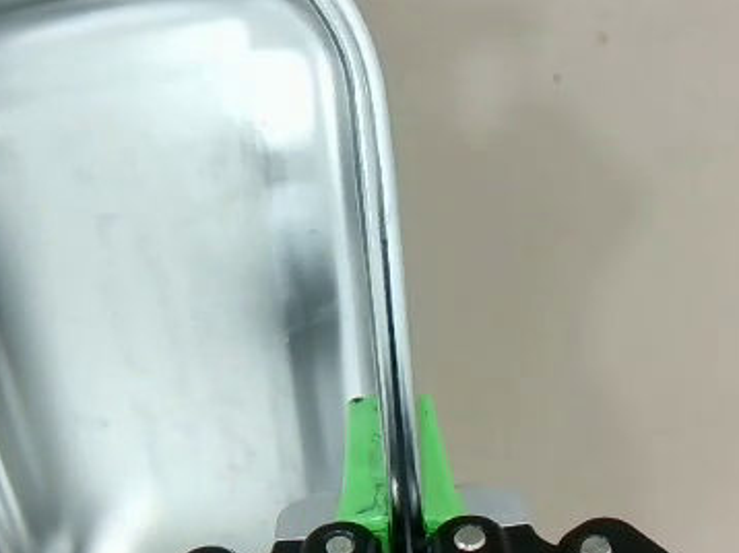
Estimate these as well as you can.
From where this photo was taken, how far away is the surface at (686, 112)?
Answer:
30.1 cm
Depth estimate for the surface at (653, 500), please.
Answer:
35.2 cm
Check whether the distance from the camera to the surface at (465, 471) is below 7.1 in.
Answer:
No
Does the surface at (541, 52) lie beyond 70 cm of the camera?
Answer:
No
